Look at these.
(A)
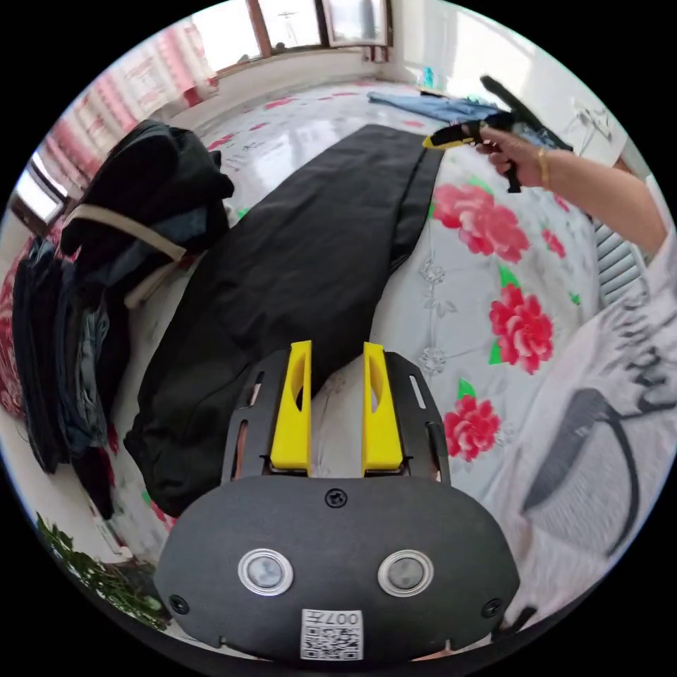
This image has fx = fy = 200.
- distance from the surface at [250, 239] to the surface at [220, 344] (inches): 7
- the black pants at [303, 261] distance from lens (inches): 10
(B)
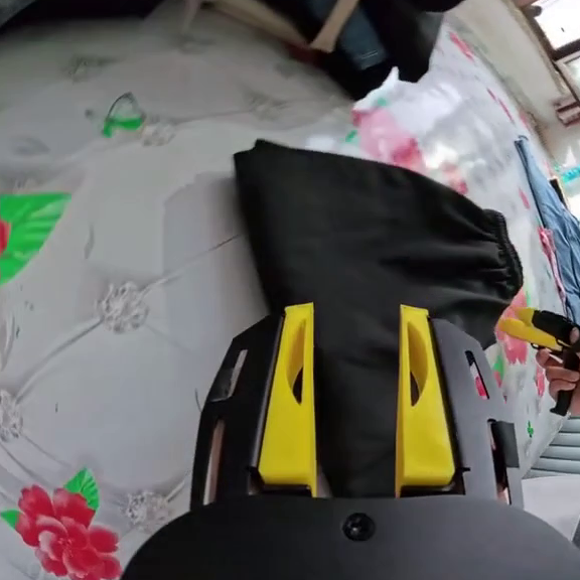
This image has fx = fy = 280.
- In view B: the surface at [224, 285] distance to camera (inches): 8
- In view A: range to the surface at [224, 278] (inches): 10
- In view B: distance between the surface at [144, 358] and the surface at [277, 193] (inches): 6
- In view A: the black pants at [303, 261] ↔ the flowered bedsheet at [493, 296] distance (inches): 11
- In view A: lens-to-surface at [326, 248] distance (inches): 10
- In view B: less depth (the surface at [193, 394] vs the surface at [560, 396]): surface at [193, 394]
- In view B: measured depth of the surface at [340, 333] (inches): 9
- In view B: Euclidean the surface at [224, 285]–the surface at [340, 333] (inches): 4
